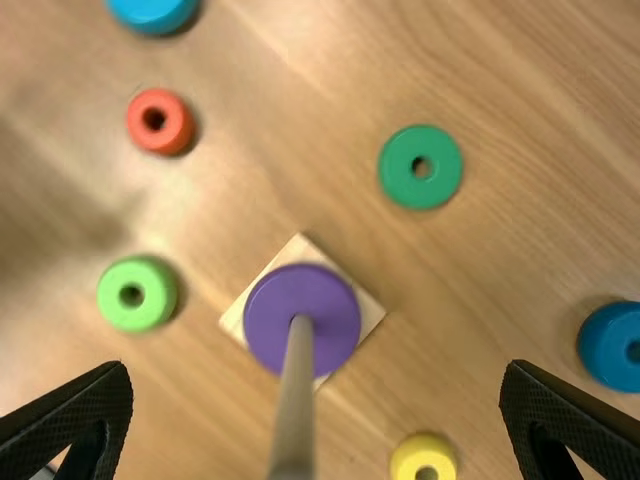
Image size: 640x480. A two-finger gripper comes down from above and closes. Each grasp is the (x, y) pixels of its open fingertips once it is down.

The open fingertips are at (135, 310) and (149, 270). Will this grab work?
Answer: No

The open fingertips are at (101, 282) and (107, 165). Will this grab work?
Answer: No

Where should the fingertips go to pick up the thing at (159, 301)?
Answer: [[119, 244], [167, 336]]

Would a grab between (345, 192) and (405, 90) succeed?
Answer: No

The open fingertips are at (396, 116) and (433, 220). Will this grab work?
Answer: Yes

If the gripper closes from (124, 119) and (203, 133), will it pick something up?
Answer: Yes

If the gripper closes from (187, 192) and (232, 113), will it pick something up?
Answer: No

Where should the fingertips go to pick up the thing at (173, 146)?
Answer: [[141, 165], [187, 86]]

